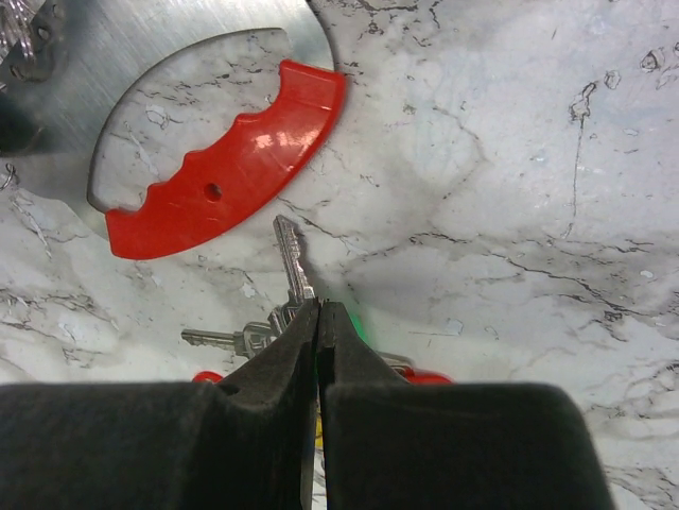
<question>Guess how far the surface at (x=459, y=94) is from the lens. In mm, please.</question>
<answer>It's roughly 117 mm from the lens.</answer>
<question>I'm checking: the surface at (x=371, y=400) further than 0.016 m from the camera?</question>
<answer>Yep</answer>
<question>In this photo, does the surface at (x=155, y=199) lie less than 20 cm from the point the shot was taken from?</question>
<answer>Yep</answer>
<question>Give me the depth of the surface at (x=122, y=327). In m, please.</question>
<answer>Around 0.203 m.</answer>
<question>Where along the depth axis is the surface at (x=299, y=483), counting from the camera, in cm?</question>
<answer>About 6.7 cm.</answer>
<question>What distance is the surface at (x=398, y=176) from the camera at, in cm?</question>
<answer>Looks like 13.3 cm.</answer>
